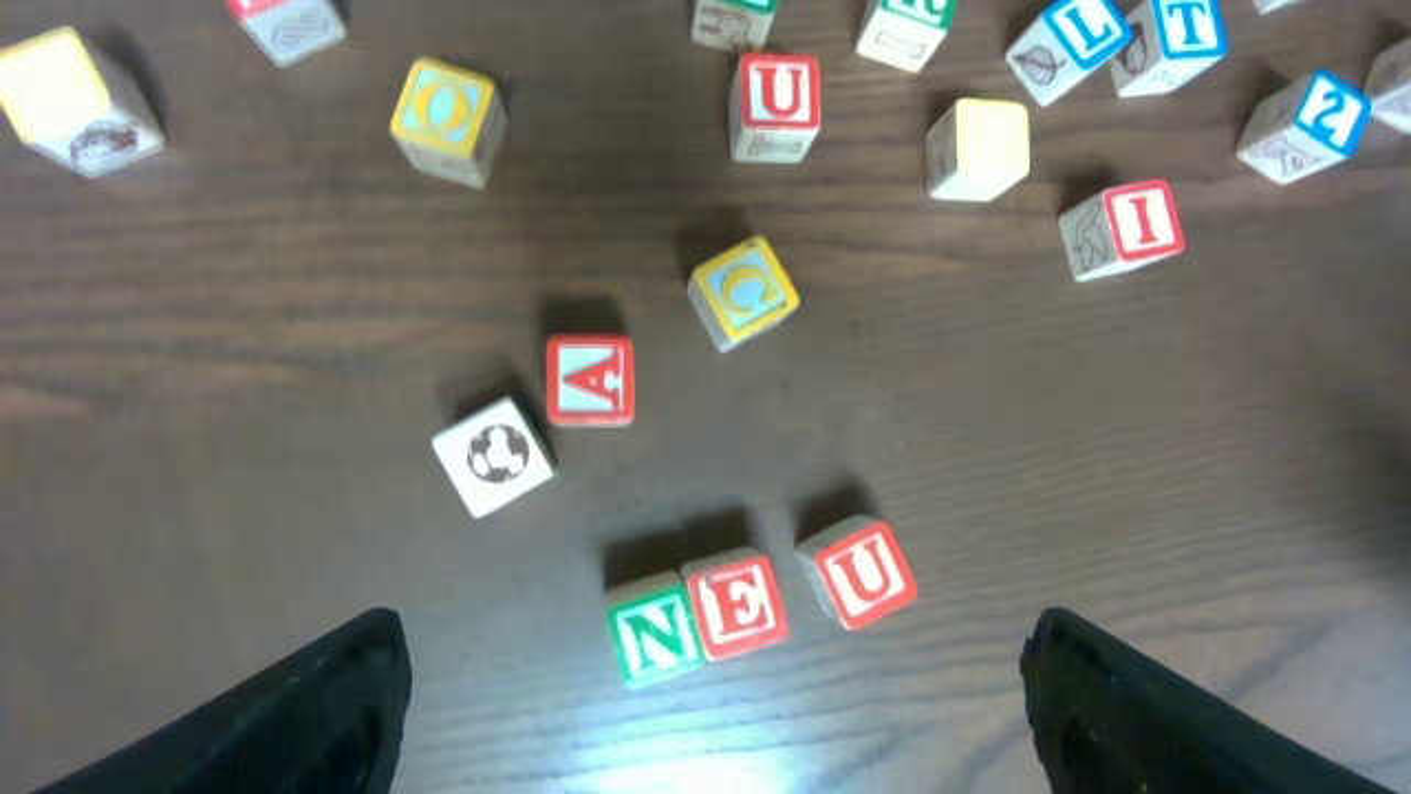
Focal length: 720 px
Prompt: To get to the yellow-faced cube @ (x=741, y=294) in this view, which way must the white-faced cube @ (x=1306, y=129) slide, left or right?
Response: Left.

Prompt: So the gripper opens to 0.02 meters. Is the yellow-faced cube @ (x=741, y=294) narrow enough for it?
Response: No.

Prompt: For the yellow-faced cube @ (x=741, y=294) to reach the white-faced cube @ (x=1306, y=129), which vertical direction in the image does it need to move?
Response: Up.

